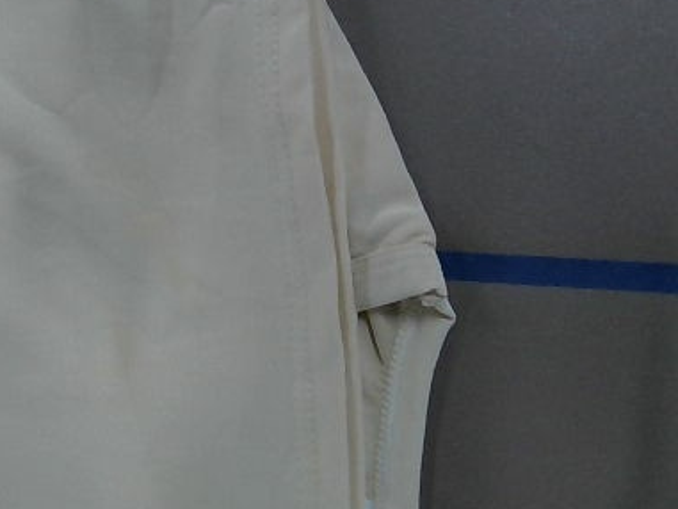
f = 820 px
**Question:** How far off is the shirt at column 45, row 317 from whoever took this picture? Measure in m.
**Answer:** 0.292

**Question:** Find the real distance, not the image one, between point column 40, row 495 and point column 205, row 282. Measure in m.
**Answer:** 0.097

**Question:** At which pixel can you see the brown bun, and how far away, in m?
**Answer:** not in view

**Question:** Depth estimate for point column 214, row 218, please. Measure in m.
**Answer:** 0.292

